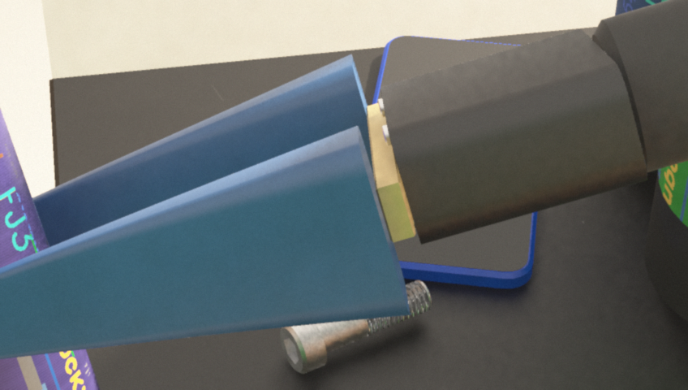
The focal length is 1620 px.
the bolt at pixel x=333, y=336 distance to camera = 56 centimeters
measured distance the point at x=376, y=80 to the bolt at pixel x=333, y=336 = 17 centimeters
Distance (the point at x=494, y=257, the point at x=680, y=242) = 7 centimeters
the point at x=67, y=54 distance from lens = 100 centimeters
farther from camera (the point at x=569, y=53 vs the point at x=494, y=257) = the point at x=494, y=257
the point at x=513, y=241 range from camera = 60 centimeters
